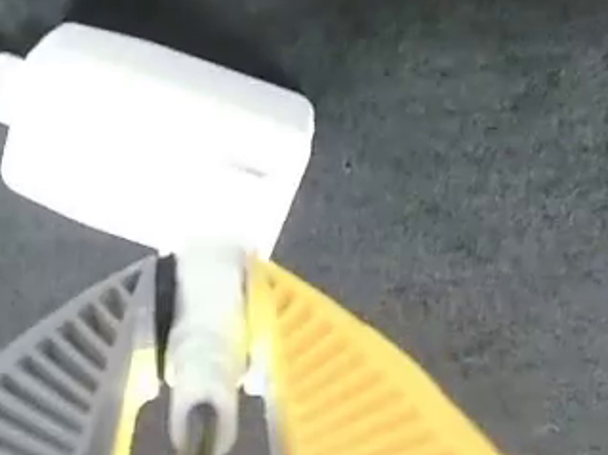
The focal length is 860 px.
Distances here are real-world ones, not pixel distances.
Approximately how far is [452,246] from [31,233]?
8.7cm

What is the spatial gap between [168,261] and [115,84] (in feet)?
0.11

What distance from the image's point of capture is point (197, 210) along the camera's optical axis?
14.8cm

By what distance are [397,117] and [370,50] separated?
0.047 ft

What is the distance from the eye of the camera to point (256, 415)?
193 mm

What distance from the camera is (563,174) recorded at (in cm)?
17.0

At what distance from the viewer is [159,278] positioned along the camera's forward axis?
0.13 metres

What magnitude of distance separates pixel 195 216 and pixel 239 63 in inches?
1.28

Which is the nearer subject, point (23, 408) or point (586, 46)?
point (23, 408)

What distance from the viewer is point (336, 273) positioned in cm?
18.1

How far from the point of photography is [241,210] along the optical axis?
14.8 cm

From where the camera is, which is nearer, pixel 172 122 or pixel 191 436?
pixel 191 436

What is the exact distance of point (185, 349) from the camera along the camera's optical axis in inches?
4.72

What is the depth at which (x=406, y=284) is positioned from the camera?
0.18 metres

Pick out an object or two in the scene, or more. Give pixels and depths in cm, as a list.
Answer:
- white two-prong plug (204, 360): 11.8 cm
- white outlet socket (151, 149): 14.7 cm

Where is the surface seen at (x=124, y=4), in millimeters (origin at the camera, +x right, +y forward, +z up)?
(-33, 155, 41)

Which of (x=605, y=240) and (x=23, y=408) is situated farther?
(x=605, y=240)

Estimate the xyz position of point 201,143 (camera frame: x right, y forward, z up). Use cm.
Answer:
(-1.7, 14.4, 1.4)
